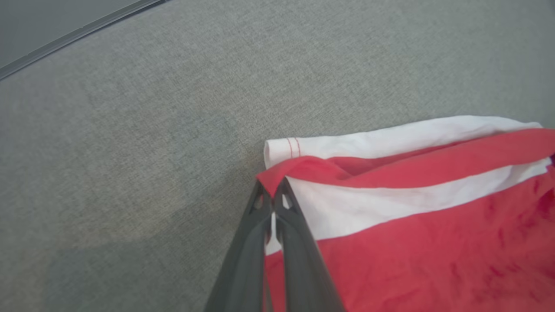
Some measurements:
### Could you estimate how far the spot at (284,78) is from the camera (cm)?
Around 16.6cm.

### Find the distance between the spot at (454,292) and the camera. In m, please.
0.163m, roughly.

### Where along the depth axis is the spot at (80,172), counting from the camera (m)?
0.120m from the camera.

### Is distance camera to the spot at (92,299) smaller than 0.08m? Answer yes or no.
No

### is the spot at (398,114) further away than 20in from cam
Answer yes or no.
No

